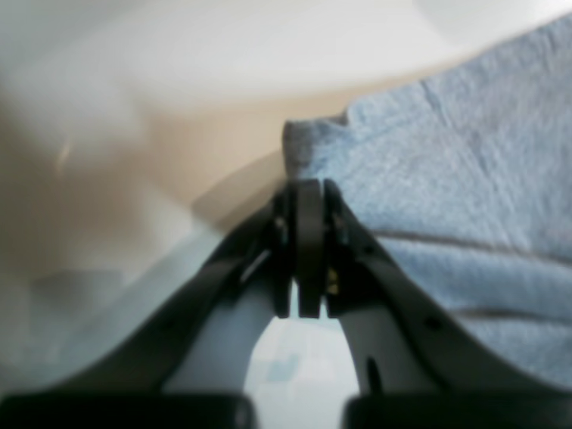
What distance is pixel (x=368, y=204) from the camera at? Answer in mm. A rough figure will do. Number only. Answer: 183
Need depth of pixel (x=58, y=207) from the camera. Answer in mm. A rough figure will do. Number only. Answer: 211
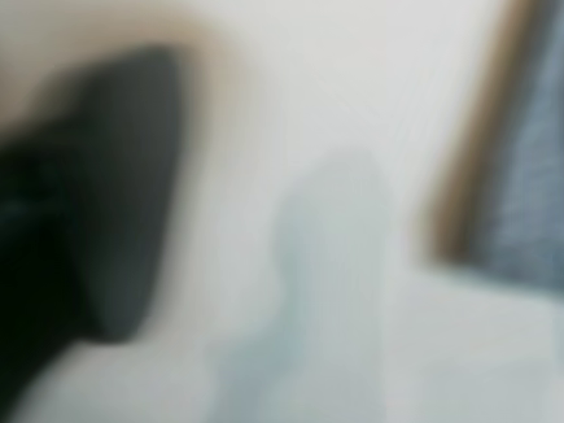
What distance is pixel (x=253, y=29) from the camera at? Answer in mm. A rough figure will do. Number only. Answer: 200
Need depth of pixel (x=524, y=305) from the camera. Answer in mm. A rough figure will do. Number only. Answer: 200
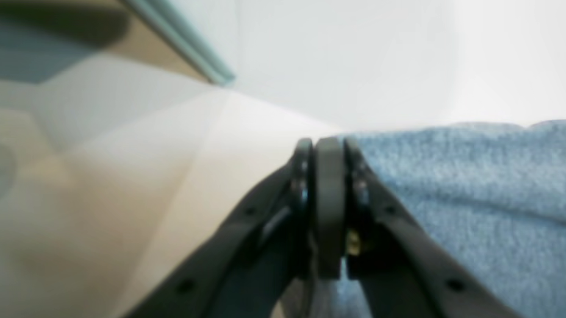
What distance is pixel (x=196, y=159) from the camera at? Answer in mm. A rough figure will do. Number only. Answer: 274
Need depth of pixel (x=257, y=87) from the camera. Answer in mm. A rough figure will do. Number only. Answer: 273
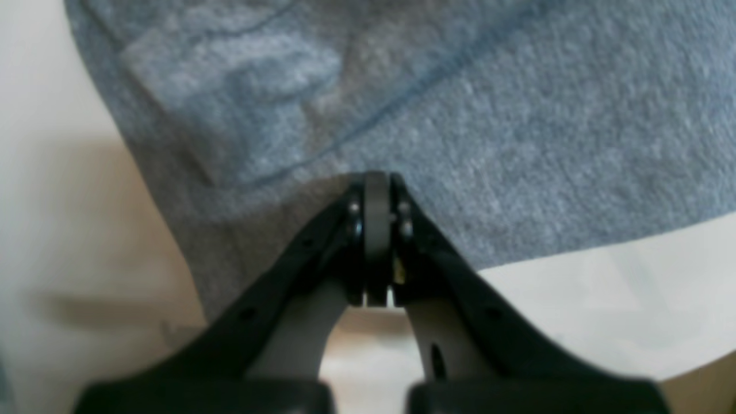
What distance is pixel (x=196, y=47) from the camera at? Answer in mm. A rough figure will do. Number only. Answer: 113
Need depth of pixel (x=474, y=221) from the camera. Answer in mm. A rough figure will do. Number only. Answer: 128
